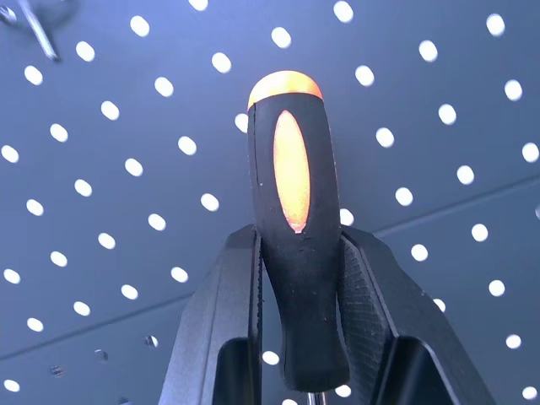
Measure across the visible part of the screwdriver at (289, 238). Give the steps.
Actual size ≈ 2.1 cm
Opposite edges: (261, 242), (340, 233)
Size in the image = √((340 − 261)² + (242 − 233)²) = 80 px
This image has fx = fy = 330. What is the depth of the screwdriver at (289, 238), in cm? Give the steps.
Distance = focal length × actual size / size in the image = 330 × 2.1 / 80 = 8.7 cm
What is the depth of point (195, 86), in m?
0.14
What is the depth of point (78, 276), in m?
0.15
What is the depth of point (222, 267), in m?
0.07
